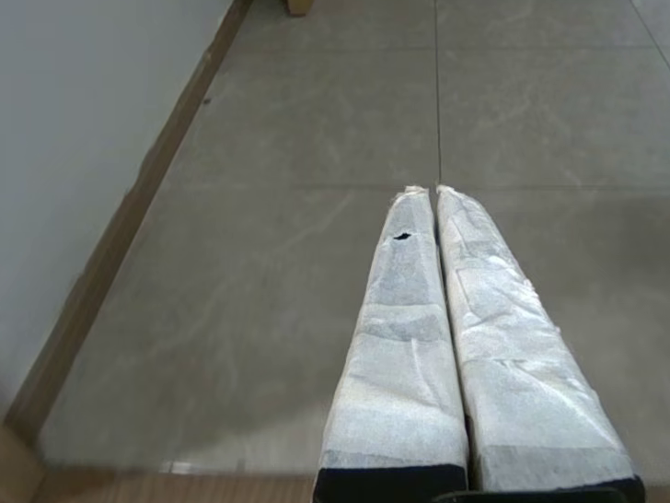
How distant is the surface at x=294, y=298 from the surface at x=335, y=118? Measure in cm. 55.8 cm.
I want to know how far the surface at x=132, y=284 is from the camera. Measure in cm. 109.6 cm.
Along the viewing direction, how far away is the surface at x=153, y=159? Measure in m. 1.273 m.
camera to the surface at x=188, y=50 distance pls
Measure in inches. 57.7 in.
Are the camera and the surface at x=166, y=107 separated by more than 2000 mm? No.
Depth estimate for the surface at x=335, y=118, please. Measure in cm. 142.1 cm.
